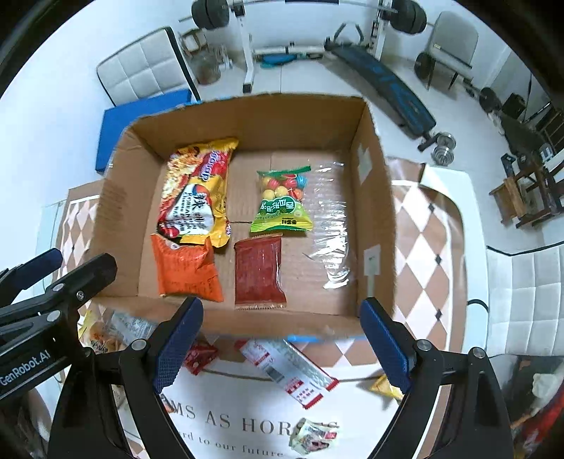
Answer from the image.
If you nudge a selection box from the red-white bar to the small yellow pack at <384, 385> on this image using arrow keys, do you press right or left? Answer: right
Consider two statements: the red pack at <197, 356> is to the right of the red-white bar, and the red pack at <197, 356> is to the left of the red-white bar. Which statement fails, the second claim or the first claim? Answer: the first claim
